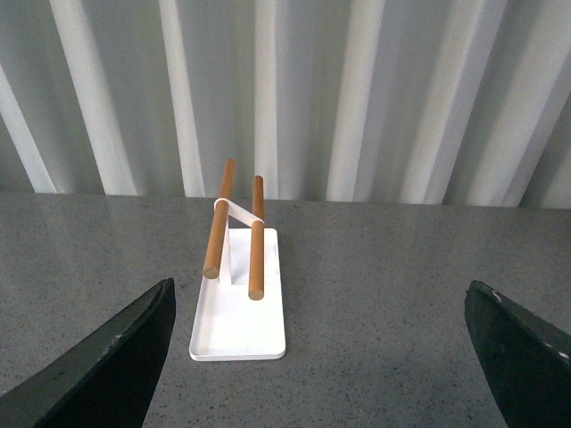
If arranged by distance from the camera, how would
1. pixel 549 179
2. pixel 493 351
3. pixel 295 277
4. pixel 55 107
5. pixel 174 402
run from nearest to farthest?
pixel 493 351
pixel 174 402
pixel 295 277
pixel 55 107
pixel 549 179

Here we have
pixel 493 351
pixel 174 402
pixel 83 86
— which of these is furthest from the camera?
pixel 83 86

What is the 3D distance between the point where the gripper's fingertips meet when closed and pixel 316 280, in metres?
0.424

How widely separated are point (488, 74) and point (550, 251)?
1.074 feet

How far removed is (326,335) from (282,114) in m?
0.377

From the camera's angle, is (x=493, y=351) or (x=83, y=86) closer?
(x=493, y=351)

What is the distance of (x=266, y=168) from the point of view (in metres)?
0.685

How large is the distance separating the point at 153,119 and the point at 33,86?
0.201m

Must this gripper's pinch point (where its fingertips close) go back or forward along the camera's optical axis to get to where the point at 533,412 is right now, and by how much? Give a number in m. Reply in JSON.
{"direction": "back", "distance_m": 0.025}

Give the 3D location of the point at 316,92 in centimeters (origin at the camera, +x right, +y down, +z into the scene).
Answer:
(5.5, -22.5, 62.9)

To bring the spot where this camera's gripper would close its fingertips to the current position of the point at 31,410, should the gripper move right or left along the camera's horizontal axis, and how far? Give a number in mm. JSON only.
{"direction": "left", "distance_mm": 49}

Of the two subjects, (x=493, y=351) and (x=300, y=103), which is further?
(x=300, y=103)

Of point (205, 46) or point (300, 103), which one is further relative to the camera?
point (300, 103)

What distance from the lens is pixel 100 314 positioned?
44.6 cm

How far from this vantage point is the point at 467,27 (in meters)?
0.553

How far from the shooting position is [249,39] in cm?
56.9

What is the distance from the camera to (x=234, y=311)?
459mm

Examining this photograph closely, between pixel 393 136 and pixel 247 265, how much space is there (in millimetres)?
378

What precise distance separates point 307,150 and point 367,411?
46.1cm

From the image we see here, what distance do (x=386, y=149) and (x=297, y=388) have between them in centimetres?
48.6

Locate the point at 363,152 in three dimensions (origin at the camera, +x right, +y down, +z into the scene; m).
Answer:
(0.148, -0.127, 0.671)

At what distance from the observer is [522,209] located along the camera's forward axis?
2.441 ft

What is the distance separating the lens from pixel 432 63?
1.984 ft

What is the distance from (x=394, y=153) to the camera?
705mm

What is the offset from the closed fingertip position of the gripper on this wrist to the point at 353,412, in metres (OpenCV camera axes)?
(0.060, 0.172, 0.252)

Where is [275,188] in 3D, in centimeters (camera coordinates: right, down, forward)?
(-1.9, -6.0, 69.9)

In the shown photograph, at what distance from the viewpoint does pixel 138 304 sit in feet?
0.278
